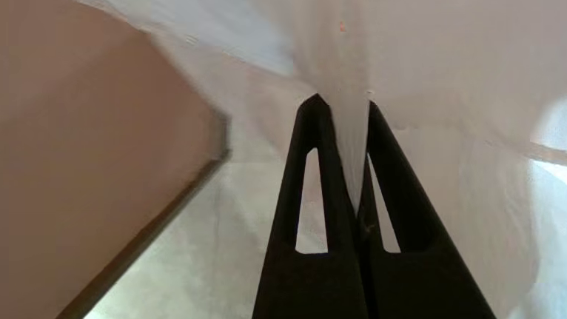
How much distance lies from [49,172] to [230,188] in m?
0.409

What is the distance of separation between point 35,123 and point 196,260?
1.781ft

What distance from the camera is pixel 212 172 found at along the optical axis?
70.3cm

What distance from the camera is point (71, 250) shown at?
42.9 cm

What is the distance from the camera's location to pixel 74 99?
0.371 metres

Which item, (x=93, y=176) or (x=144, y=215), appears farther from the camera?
(x=144, y=215)

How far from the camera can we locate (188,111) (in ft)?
1.882

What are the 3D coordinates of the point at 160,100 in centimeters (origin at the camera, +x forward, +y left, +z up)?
(49.6, 12.9, 6.2)

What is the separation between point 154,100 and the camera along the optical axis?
1.596ft

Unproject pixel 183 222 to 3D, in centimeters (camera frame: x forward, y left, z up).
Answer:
(82.2, 17.1, -10.6)

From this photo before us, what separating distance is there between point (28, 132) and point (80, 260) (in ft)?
0.517

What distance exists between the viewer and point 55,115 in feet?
1.169

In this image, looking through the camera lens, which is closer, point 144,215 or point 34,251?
point 34,251

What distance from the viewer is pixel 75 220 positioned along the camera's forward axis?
42.1 centimetres

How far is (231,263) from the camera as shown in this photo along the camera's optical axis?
82.3 cm

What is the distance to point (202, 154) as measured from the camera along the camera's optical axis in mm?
652

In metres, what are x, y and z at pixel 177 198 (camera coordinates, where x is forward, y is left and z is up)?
(0.618, 0.137, -0.050)

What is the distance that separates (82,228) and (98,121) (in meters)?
0.099

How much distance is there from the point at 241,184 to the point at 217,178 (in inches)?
1.65

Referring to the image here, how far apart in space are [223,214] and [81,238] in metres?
0.359
